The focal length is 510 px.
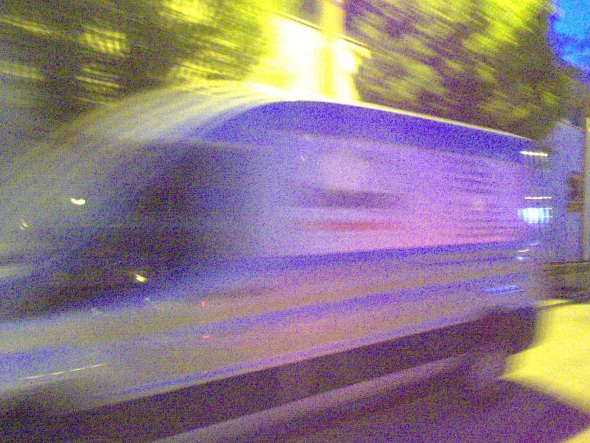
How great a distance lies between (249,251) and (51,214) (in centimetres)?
107

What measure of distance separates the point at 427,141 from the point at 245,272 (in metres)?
1.89

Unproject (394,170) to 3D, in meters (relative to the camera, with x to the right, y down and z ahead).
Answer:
(0.72, -0.36, 3.73)

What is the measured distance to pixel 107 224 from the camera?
8.17 ft

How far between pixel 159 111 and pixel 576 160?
2364cm

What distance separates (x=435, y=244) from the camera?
3956 mm

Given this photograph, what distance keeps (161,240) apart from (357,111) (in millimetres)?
1651

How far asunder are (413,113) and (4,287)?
9.72ft

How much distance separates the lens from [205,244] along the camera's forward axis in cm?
275

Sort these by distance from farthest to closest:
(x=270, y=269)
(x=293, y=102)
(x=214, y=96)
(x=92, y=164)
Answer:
(x=293, y=102) > (x=270, y=269) > (x=214, y=96) > (x=92, y=164)

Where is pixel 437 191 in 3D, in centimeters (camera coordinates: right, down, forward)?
(111, -23, 401)

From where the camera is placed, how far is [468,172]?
4.30m

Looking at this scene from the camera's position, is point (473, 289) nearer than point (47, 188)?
No

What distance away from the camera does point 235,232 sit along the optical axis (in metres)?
2.87

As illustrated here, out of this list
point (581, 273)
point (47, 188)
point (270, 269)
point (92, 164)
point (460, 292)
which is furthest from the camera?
point (581, 273)

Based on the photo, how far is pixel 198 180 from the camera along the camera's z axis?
273cm

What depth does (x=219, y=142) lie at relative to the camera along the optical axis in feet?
9.28

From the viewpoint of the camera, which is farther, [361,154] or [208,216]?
[361,154]

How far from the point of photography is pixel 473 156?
172 inches

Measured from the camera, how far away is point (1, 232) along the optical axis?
356 cm

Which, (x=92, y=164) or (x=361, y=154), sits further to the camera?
(x=361, y=154)

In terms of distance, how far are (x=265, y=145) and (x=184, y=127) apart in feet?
1.66

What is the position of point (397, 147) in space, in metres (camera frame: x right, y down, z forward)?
(0.76, -0.53, 3.79)
